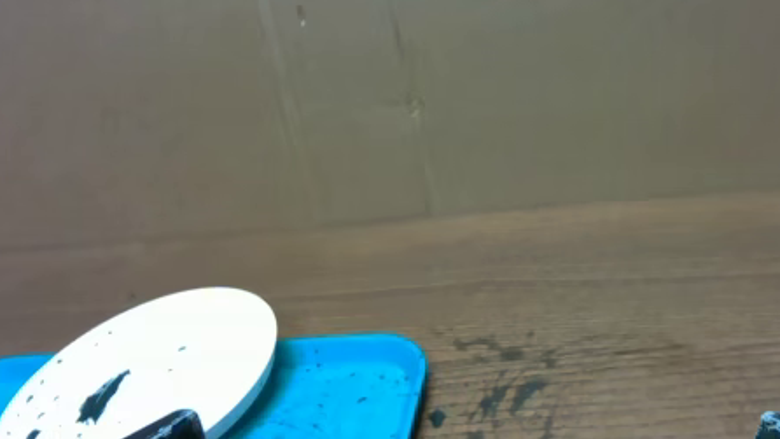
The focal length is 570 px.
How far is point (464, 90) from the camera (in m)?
0.58
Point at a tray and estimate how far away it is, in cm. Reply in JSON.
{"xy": [334, 410], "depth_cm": 37.4}
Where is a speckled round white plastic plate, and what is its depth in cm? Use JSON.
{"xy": [179, 355], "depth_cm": 43.2}
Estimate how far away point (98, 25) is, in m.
0.61
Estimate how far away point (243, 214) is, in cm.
68.4
